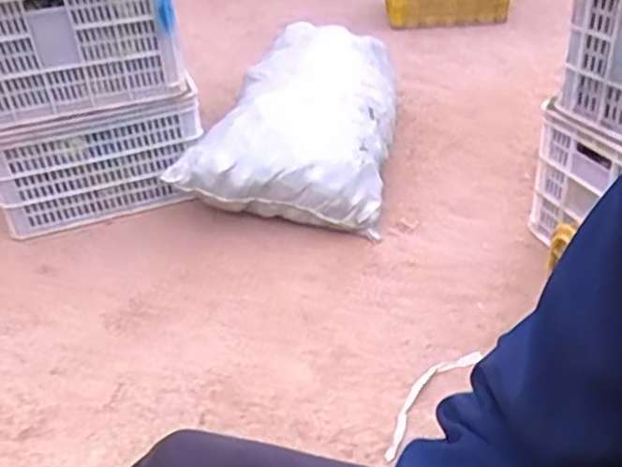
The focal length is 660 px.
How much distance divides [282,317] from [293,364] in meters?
0.137

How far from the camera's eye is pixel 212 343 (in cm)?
123.9

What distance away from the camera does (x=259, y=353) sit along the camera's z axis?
3.954 feet

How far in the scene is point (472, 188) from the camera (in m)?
1.666

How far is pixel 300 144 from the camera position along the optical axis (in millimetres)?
1488

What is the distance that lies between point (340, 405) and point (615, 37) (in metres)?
0.766

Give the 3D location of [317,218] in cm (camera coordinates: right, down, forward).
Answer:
(1.4, -3.3, 148.3)

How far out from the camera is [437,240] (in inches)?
57.70

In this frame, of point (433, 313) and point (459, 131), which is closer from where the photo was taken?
point (433, 313)

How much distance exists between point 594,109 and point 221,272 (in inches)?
31.61

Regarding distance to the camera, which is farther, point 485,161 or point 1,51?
point 485,161

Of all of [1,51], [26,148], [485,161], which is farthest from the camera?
[485,161]

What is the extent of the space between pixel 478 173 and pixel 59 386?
44.97 inches

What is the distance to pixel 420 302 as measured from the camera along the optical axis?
1.284m

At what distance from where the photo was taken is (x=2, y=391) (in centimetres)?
114.7

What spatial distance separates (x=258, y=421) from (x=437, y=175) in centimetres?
90.9

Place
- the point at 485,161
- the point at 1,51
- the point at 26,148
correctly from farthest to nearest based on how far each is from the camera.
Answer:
the point at 485,161 → the point at 26,148 → the point at 1,51

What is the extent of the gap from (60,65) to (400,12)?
1573 mm

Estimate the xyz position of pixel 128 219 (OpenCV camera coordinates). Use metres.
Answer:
(-0.452, -0.034, 1.632)

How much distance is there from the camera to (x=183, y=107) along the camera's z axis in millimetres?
1557

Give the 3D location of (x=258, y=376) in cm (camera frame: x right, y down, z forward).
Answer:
(-9.2, 24.9, 114.6)

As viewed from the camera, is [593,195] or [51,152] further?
[51,152]

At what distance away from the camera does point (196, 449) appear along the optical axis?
0.513 m
